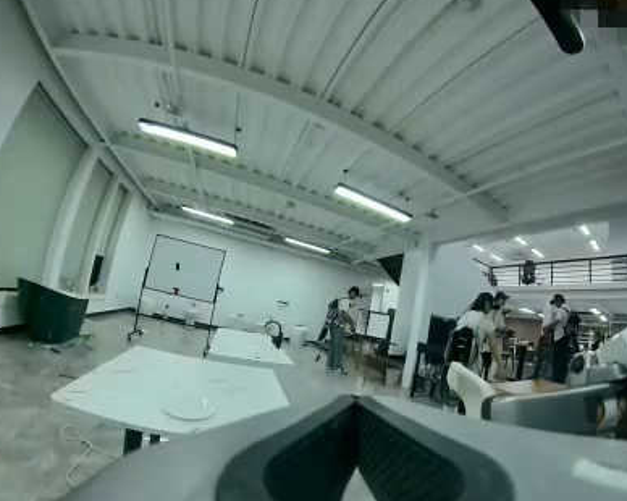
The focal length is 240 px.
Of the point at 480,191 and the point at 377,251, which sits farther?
the point at 377,251

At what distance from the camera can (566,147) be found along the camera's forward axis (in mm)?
1502

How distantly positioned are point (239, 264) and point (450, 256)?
4.382m

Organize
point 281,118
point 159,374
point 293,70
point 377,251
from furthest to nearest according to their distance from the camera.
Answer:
point 377,251
point 281,118
point 293,70
point 159,374

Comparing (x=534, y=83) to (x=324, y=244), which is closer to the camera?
(x=534, y=83)

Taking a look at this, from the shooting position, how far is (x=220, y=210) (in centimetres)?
517.9

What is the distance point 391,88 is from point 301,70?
0.763 metres

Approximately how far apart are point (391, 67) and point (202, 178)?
3820 mm

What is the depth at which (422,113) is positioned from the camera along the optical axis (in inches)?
75.89

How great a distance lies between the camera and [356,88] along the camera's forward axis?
1.883m

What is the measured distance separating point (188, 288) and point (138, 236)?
7.576 ft

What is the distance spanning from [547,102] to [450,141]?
973 millimetres

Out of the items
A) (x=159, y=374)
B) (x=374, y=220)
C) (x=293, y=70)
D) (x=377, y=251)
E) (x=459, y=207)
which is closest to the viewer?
(x=159, y=374)

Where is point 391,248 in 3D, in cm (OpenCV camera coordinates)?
(163.3, -6.6, 492.2)

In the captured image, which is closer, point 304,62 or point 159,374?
point 159,374

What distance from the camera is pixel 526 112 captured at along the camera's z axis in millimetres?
1437

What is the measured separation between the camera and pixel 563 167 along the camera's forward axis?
1.723 metres

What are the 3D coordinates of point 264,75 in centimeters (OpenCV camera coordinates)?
(-47.4, -155.2, 196.0)

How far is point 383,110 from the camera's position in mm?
2045

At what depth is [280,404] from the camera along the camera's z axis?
0.810 m

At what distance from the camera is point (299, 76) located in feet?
6.280

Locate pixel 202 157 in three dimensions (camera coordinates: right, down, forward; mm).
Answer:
(-1716, -1433, 3610)

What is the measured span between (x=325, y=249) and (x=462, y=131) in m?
3.677
